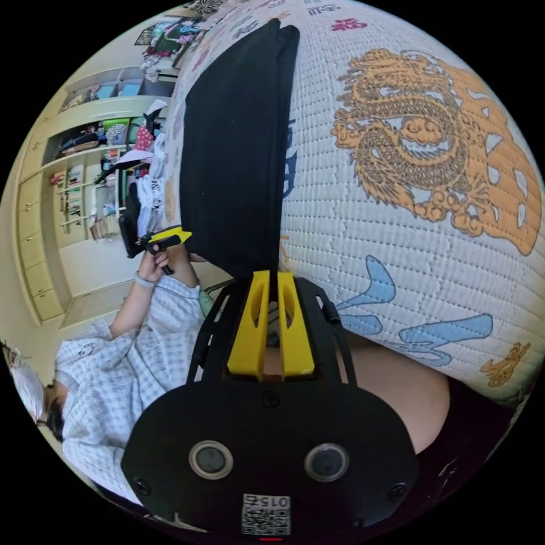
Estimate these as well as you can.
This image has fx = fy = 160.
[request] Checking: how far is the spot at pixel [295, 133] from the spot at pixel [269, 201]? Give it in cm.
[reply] 6.9 cm.
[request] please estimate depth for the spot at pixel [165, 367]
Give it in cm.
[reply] 24.5 cm.
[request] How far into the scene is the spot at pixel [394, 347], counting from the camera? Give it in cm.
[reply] 9.9 cm.
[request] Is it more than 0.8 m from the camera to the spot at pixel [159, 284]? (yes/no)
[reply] No.
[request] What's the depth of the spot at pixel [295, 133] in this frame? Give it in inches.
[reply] 4.1 in.
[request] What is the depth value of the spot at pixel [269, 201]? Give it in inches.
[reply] 5.7 in.
